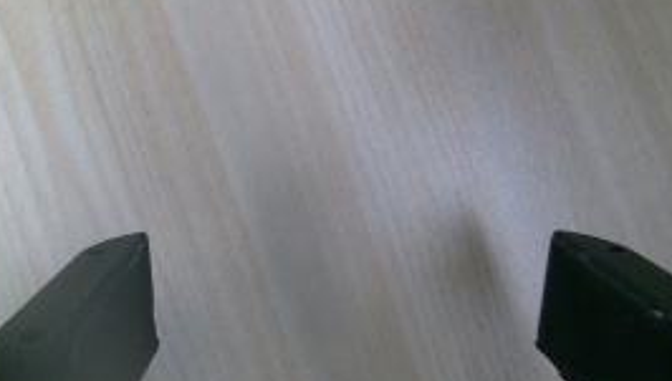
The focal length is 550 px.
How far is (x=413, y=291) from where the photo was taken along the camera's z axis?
13.2cm

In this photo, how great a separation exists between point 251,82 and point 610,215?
0.294 feet

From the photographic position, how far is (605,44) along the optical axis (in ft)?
0.430

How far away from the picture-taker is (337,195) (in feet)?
0.433

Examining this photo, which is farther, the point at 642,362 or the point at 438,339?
the point at 438,339

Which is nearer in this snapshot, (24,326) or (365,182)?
(24,326)

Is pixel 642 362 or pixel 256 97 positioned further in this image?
pixel 256 97

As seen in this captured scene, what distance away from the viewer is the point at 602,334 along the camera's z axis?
0.269 feet

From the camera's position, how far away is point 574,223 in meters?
0.132

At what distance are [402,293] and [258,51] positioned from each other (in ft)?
0.221

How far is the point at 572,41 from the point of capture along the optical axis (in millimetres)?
131

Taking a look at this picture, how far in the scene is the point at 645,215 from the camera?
0.431 ft

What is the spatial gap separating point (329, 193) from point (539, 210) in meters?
0.049

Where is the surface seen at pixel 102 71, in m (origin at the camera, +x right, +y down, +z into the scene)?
(-0.057, -0.029, 0.132)

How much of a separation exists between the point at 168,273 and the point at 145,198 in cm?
2.0

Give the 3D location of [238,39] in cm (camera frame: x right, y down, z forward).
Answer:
(-2.3, -3.6, 13.2)

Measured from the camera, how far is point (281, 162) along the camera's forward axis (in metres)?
0.132

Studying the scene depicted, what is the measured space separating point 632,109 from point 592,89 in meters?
0.010

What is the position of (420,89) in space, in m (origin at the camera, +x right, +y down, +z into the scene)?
(0.019, -0.023, 0.131)

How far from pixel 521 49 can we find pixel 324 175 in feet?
0.175

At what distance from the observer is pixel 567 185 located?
131 millimetres
